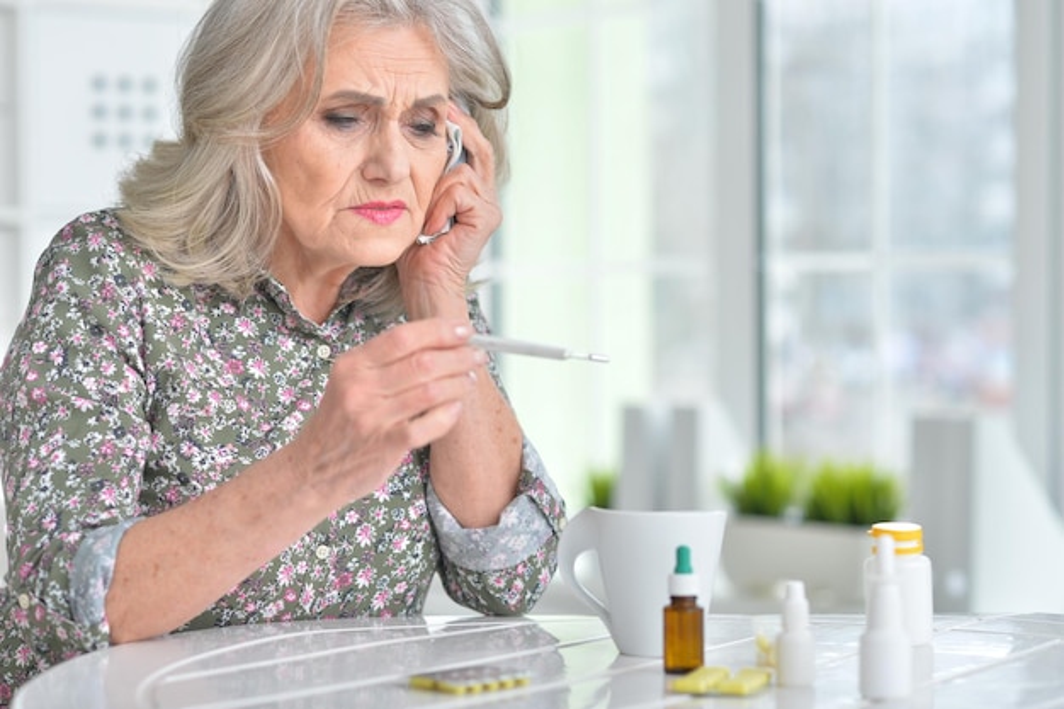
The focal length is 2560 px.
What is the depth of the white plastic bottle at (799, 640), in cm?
162.6
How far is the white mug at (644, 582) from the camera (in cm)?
173.7
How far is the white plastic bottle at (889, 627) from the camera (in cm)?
158.7
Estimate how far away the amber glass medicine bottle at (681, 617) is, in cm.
166.3
